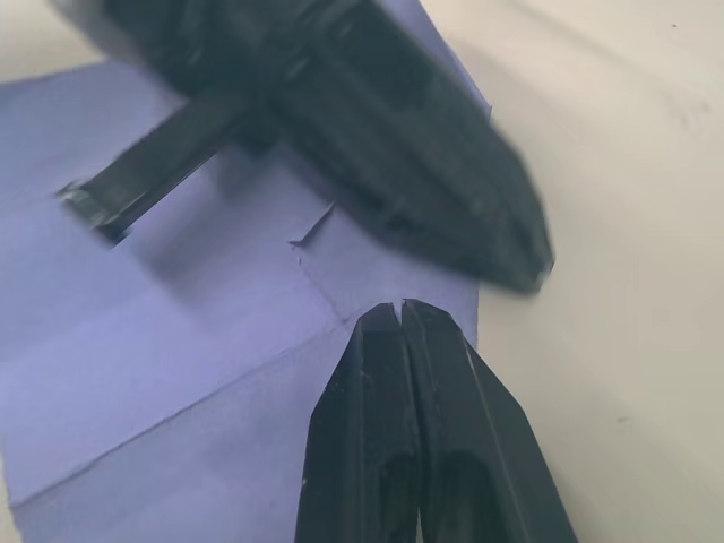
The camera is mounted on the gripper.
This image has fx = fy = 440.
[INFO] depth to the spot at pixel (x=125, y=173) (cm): 9.3
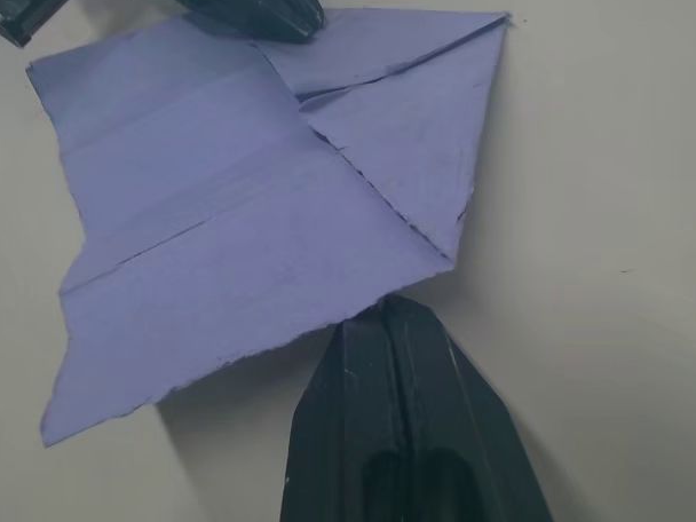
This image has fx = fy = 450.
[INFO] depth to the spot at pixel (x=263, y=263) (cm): 10.0
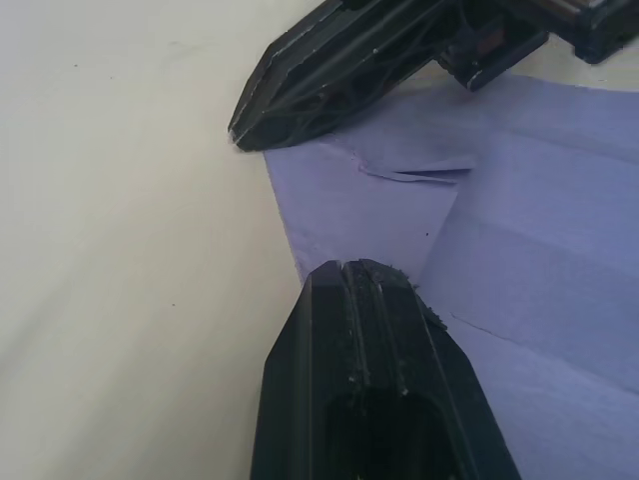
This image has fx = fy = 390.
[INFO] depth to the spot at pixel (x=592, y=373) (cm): 8.2
